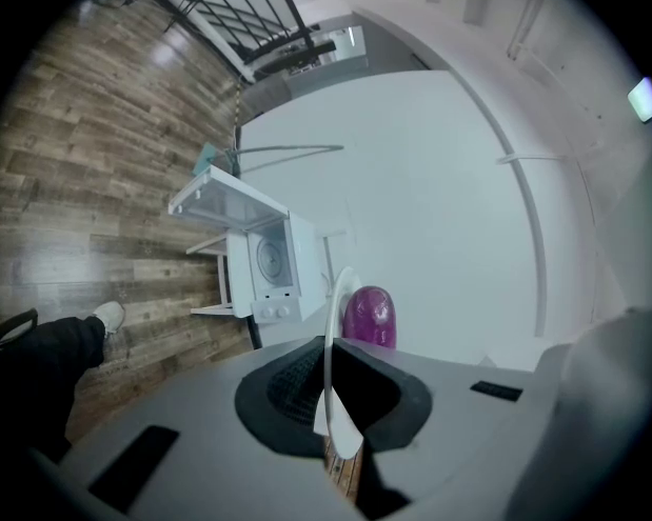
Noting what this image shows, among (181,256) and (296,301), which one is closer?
(296,301)

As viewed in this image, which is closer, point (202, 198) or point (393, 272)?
point (202, 198)

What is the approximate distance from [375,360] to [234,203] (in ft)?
1.710

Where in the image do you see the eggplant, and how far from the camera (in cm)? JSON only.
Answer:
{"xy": [369, 317], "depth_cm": 12.1}

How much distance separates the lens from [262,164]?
3.500ft

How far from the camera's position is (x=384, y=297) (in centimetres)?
12.8

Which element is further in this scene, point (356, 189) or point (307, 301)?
point (356, 189)

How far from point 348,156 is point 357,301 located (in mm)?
1039

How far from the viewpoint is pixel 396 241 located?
0.821 meters

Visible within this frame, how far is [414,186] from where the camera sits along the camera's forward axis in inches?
31.14

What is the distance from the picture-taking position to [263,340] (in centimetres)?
104.4

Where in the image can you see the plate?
[330,340]

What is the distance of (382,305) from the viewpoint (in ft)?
0.408

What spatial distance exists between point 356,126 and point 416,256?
928 mm

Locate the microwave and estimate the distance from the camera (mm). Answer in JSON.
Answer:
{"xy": [263, 262], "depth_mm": 718}

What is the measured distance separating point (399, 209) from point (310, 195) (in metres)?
0.544

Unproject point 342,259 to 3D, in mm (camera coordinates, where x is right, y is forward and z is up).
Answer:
(93, 874, 6)

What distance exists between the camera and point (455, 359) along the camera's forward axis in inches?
27.85

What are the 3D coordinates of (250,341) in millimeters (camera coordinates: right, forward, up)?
(-564, 1042, -605)

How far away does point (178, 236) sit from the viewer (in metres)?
0.696
